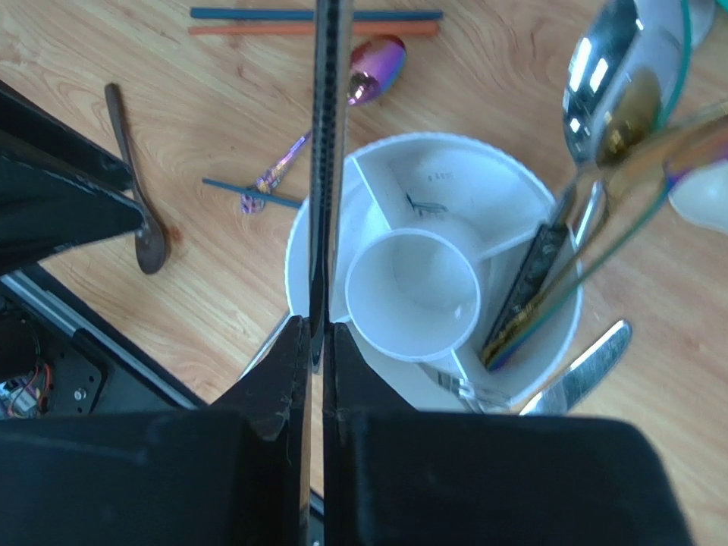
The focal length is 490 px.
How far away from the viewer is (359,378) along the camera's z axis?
0.318ft

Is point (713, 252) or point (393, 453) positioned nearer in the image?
point (393, 453)

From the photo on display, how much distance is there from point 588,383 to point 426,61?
234 mm

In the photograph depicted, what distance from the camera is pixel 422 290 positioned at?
25.3 cm

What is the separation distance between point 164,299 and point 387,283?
0.831ft

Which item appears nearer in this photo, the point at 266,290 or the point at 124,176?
the point at 124,176

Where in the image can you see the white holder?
(449, 171)

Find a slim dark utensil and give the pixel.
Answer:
(331,171)

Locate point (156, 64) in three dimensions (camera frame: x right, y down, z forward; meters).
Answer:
(-0.167, -0.167, 0.377)

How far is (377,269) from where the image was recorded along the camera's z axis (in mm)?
240

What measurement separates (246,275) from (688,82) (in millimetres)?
313

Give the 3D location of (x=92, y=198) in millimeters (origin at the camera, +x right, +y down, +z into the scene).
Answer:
(-99, -27, 171)

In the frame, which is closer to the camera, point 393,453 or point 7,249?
point 393,453

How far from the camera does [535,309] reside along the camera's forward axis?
24.1 cm

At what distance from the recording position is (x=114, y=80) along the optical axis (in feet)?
1.284

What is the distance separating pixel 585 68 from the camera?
6.61 inches

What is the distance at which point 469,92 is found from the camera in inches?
12.52

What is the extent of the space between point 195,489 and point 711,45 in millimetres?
348

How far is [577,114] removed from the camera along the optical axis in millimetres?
177
